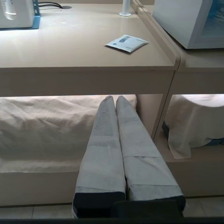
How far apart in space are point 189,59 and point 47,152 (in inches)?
26.50

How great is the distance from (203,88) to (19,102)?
2.371 ft

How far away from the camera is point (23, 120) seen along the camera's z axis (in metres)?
0.84

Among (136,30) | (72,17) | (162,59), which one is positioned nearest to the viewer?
(162,59)

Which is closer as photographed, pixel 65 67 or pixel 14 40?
pixel 65 67

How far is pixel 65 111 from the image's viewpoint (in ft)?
2.87

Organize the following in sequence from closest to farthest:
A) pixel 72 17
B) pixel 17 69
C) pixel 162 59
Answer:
1. pixel 17 69
2. pixel 162 59
3. pixel 72 17

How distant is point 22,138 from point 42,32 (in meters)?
0.45

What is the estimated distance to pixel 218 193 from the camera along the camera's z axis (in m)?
1.24

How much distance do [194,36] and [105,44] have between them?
274 mm

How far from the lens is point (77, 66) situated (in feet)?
1.83

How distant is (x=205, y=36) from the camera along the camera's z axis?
0.65m

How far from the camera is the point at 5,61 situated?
55.5 cm

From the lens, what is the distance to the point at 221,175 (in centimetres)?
109.0

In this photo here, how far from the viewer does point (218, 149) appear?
1029 millimetres

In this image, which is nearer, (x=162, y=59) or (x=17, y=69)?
(x=17, y=69)

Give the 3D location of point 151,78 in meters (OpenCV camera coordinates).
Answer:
(0.117, -0.100, 0.620)

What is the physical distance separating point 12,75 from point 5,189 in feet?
2.24

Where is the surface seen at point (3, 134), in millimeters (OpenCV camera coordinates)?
(-473, 95, 843)

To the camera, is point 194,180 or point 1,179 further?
point 194,180

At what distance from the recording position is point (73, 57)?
596mm

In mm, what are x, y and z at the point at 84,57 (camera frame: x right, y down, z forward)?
(-82, -164, 604)

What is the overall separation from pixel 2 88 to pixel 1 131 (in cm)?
34.5
